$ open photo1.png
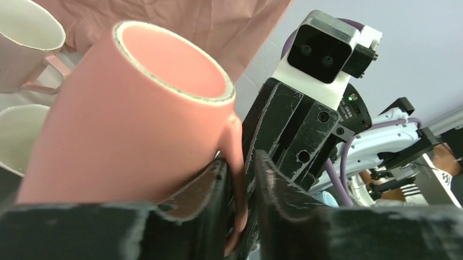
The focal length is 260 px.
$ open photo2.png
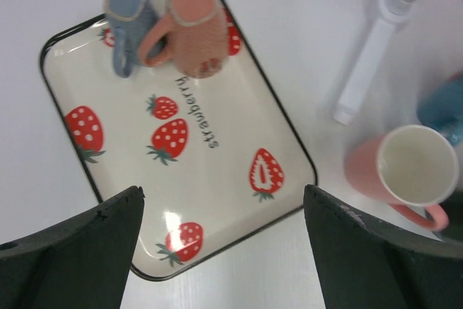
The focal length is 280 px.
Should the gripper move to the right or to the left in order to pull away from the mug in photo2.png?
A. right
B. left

B

